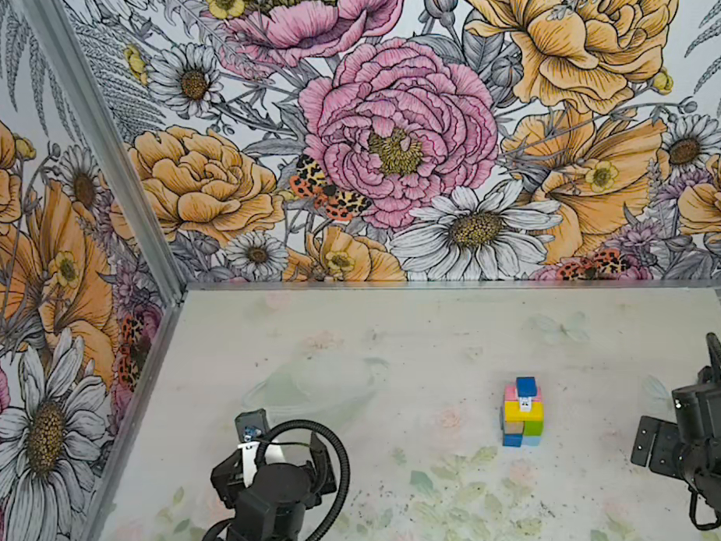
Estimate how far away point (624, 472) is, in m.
0.965
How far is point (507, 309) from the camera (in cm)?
122.0
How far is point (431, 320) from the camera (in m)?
1.180
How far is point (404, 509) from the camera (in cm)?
92.7
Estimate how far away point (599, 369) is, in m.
1.114
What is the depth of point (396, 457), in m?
0.986
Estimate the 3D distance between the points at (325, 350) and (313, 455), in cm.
43.2
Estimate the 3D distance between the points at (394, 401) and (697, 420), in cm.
56.1
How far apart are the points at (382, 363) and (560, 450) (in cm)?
36.0
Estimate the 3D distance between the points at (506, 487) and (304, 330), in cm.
49.6
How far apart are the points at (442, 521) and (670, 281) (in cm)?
74.8
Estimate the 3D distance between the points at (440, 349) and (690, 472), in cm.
56.6
